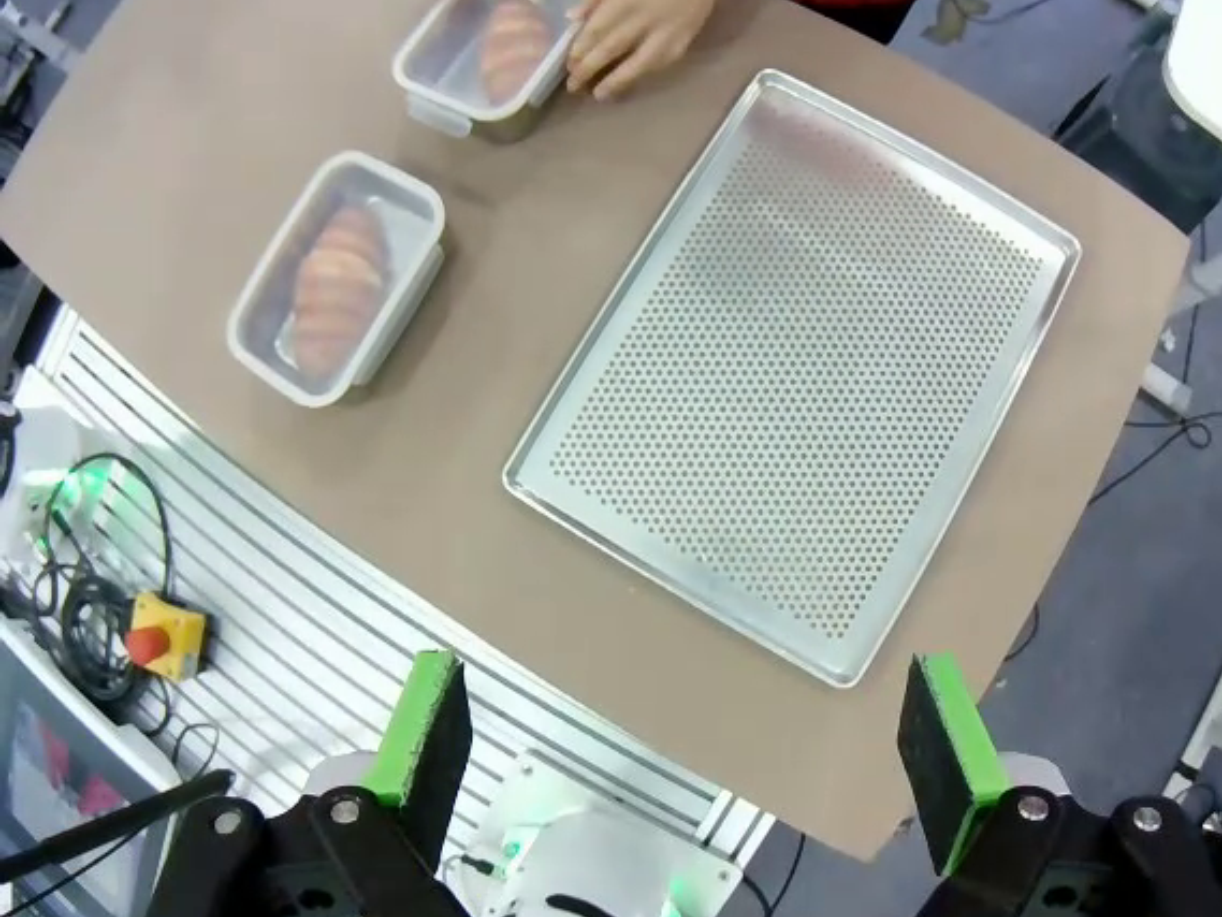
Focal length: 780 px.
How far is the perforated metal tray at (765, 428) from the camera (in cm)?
60.3
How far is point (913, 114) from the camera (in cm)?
60.2
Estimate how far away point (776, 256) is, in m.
0.592
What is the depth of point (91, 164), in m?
0.642
